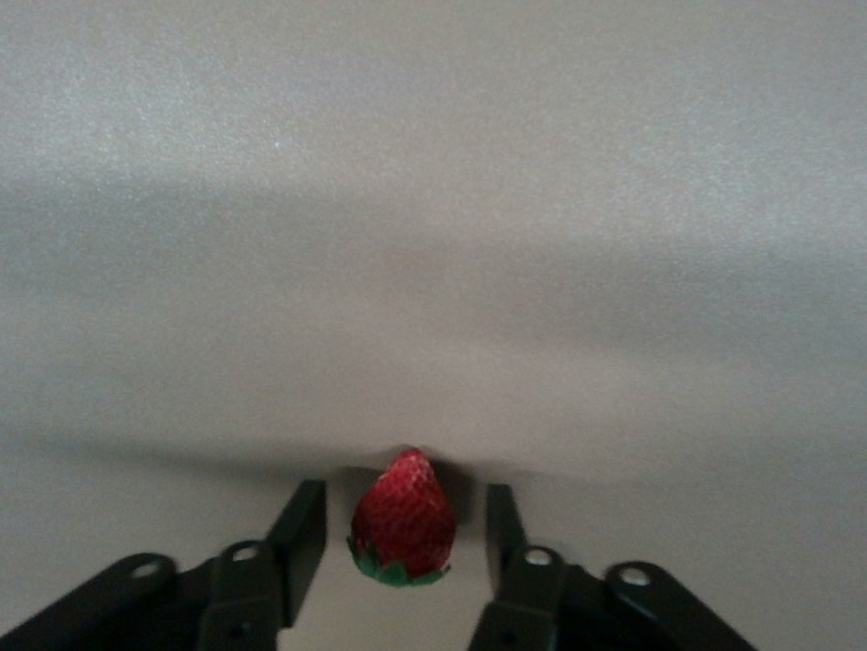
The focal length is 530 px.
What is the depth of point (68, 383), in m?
0.157
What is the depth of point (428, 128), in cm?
13.9
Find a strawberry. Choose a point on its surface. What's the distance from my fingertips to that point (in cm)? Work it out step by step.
Where the fingertips would meet: pixel (404, 530), depth ≈ 16.4 cm
Strawberry: pixel (404, 525), depth ≈ 14.0 cm
Forward = object depth − fingertip depth = 14.0 − 16.4 = -2.4 cm
Right of the fingertips ≈ 0.1 cm
Down from the fingertips ≈ -1.0 cm
Total distance = √(forward² + right² + down²) = √((-2.4)² + 0.1² + (-1.0)²) = 2.6 cm
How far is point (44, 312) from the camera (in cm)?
15.3
